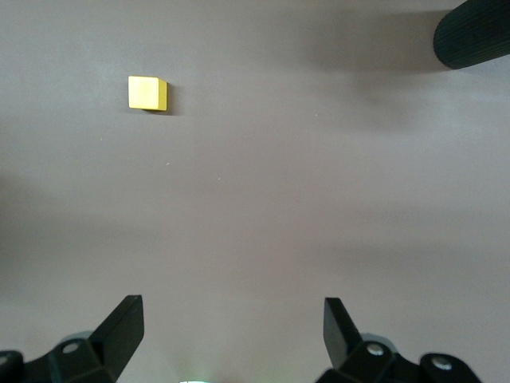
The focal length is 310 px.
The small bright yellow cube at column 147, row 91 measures 0.060 m across.
